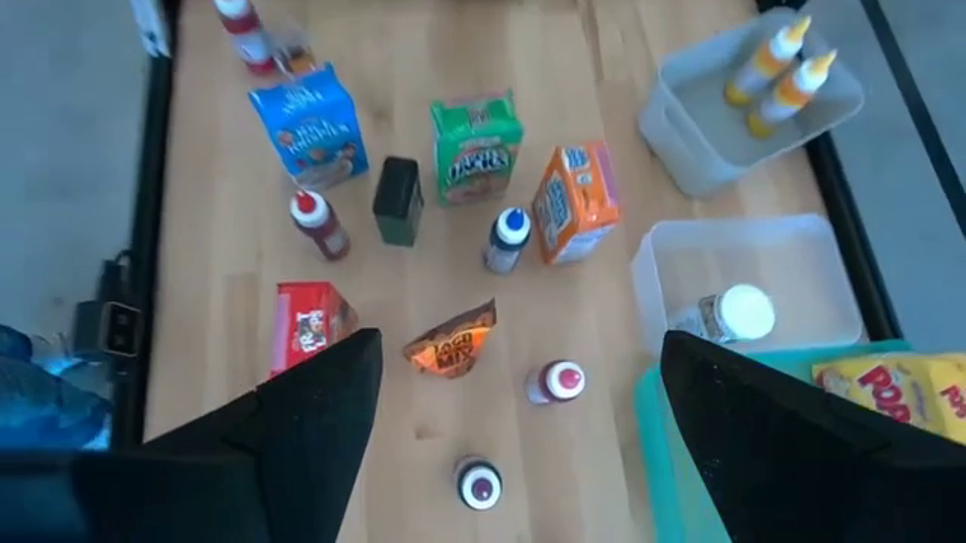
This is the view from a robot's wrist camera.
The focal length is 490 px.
Would it be wrong to say the gripper is to the right of the white lid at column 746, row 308 in the wrist camera image?
yes
Which way, left or right in the image, would the small red-capped bottle at column 554, row 382 be shoved if the white lid were pushed straight into it?
left
Is the strip of image to the left of the teal tray at column 675, row 518 narrower than the strip to its right?
no
To grab the small red-capped bottle at column 554, row 382, should the operator jog the gripper to the left or right, as seen in the camera image?
right
